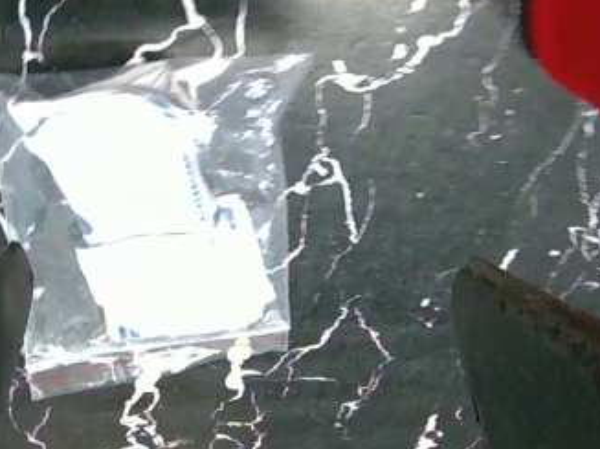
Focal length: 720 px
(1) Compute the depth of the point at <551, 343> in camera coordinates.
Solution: From the viewpoint of this photo, the point at <551, 343> is 4.0 in away.
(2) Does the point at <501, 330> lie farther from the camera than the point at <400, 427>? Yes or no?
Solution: No.
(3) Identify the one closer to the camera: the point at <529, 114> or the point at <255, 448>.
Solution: Of the point at <529, 114> and the point at <255, 448>, the lower depth value goes to the point at <529, 114>.
